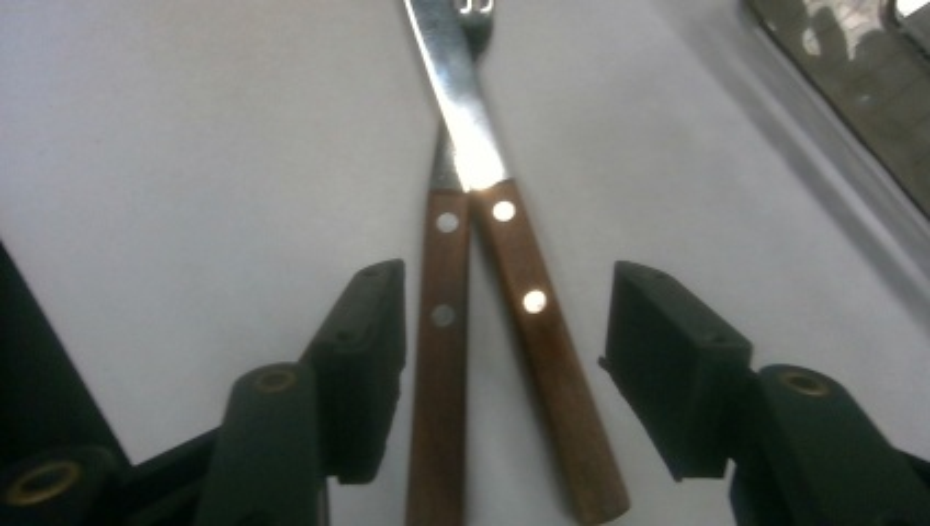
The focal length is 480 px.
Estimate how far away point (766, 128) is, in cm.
15.6
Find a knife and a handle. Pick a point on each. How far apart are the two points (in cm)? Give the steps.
Knife: at (498, 209), depth ~ 14.2 cm
Handle: at (575, 428), depth ~ 12.9 cm
Difference in the image plane ~ 6.4 cm
Depth difference = 14.2 - 12.9 = 1.3 cm
Distance = sqrt(difference in the image plane**2 + depth difference**2) = sqrt(6.4**2 + 1.3**2) = 6.5 cm
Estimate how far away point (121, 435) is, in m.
0.14
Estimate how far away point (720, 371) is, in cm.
6.8
